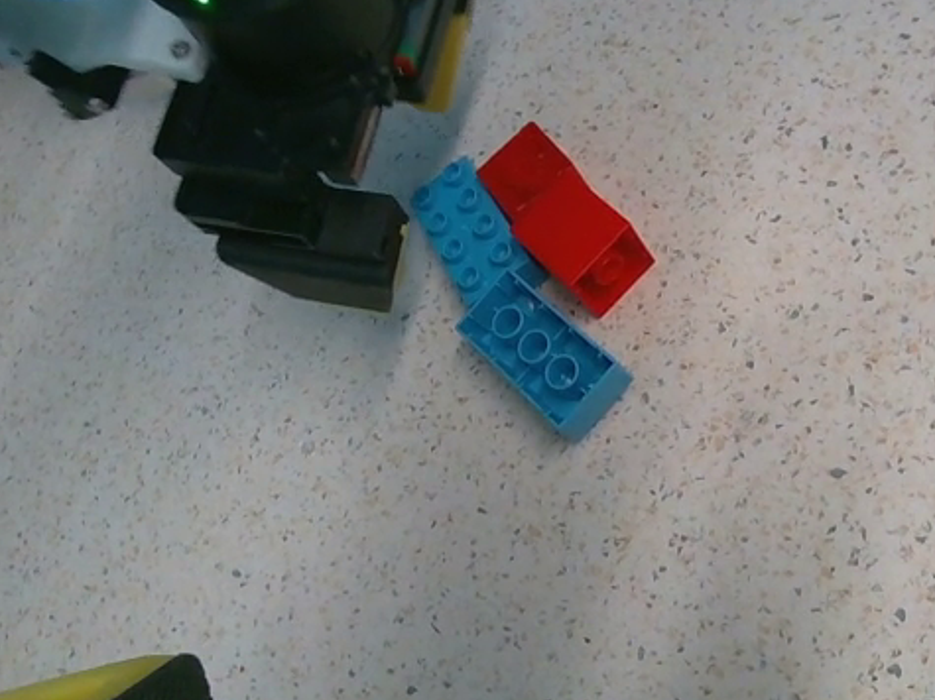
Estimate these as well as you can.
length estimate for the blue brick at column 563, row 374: 66 mm
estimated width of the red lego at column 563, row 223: 31 mm
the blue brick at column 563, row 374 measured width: 30 mm
